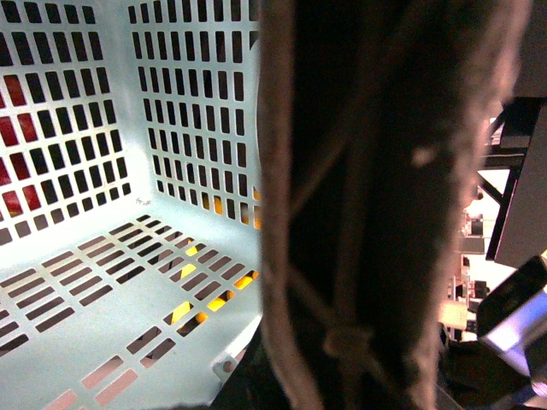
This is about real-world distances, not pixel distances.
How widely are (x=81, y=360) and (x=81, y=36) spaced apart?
0.795 ft

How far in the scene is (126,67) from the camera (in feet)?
0.977

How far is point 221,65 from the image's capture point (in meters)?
0.253

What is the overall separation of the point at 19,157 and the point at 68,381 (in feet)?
0.555

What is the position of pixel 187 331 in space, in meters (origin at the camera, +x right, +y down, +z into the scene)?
(-0.058, 0.083, 0.230)

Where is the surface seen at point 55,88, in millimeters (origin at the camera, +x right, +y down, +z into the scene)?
(-170, -95, 264)

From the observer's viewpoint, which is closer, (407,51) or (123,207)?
(407,51)

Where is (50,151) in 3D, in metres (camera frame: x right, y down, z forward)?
(-0.180, -0.047, 0.274)

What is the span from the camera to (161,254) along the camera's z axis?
0.293 m

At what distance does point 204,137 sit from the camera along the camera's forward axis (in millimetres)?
290

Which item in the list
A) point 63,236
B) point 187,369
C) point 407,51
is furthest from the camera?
point 63,236

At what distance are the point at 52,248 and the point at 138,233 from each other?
0.233ft

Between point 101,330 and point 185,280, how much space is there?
6.5 cm

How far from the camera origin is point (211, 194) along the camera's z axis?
1.028 feet

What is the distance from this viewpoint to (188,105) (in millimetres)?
283

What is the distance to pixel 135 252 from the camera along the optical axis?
0.295 m

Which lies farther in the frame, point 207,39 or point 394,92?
point 207,39

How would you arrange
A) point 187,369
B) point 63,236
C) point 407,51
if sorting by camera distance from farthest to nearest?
point 63,236
point 187,369
point 407,51

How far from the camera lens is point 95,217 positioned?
1.061ft

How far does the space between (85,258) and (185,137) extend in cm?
13.5

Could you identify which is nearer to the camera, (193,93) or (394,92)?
(394,92)

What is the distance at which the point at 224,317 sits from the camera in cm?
23.9

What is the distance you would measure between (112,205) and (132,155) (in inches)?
2.09
